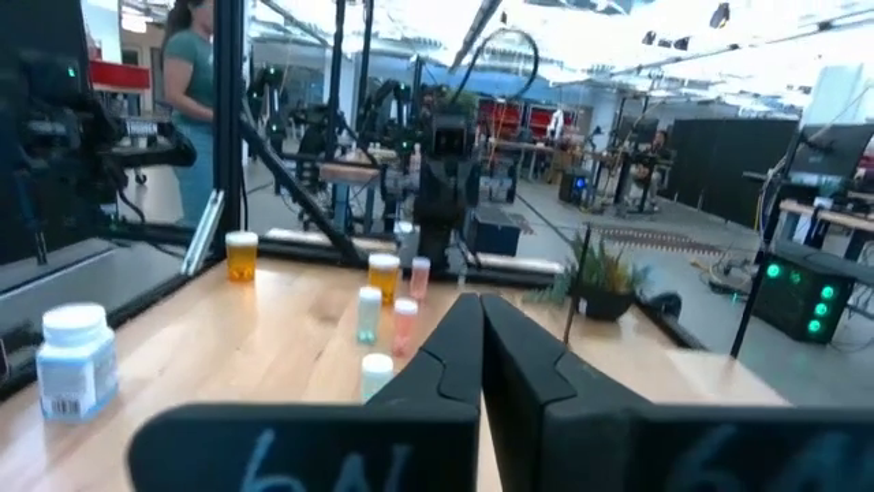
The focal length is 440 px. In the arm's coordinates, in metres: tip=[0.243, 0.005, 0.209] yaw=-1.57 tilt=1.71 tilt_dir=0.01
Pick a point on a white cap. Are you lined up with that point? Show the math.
White cap: pixel (404, 305)
Where the gripper would land if lowered straight down: below the image
Gap right in the image ≈ -0.030 m
Gap up in the image ≈ 0.378 m
Image right, in the arm's axes = (cos(yaw), sin(yaw)) = (cos(-1.57), sin(-1.57)) = (0.001, -1.000)
Image up, in the arm's axes = (-sin(yaw), cos(yaw)) = (1.000, 0.001)
Move = gap right × image right + gap up × image up = -0.030 × (0.001, -1.000) + 0.378 × (1.000, 0.001) = (0.378, 0.030) m
New position = tip + move = (0.243, 0.005) + (0.378, 0.030) = (0.621, 0.035) m
Length of the move = √(0.378² + 0.030²) = 0.379 m
Lined up (within 0.02 m)? 0.379 ≥ 0.02, so no
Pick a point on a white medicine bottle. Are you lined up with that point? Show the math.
White medicine bottle: pixel (77, 368)
Where the gripper would land if lowered straight down: below the image
Gap right in the image ≈ -0.275 m
Gap up in the image ≈ 0.211 m
Image right, in the arm's axes = (cos(yaw), sin(yaw)) = (cos(-1.57), sin(-1.57)) = (0.001, -1.000)
Image up, in the arm's axes = (-sin(yaw), cos(yaw)) = (1.000, 0.001)
Move = gap right × image right + gap up × image up = -0.275 × (0.001, -1.000) + 0.211 × (1.000, 0.001) = (0.211, 0.275) m
New position = tip + move = (0.243, 0.005) + (0.211, 0.275) = (0.454, 0.280) m
Length of the move = √(0.211² + 0.275²) = 0.347 m
Lined up (within 0.02 m)? 0.347 ≥ 0.02, so no
